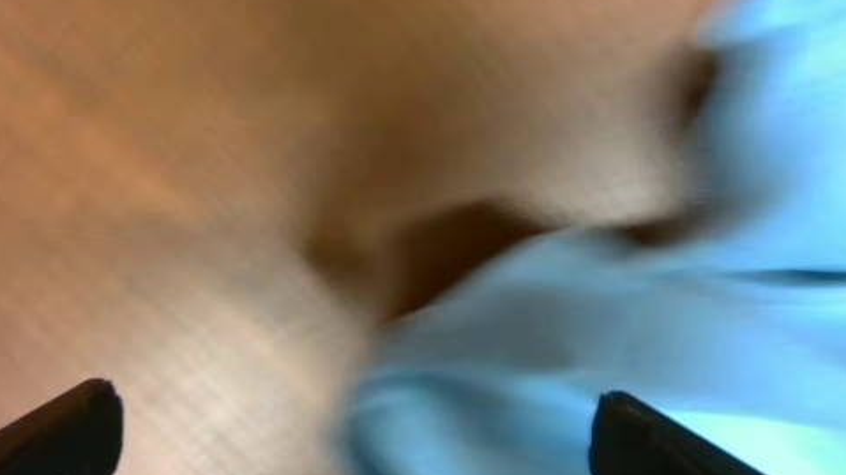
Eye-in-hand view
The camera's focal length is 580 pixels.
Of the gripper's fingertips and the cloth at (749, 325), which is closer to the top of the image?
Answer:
The cloth at (749, 325).
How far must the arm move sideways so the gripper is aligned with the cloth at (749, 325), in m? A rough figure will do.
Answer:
Right: 0.09 meters.
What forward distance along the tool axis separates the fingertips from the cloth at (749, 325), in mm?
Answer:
Roughly 32 millimeters.
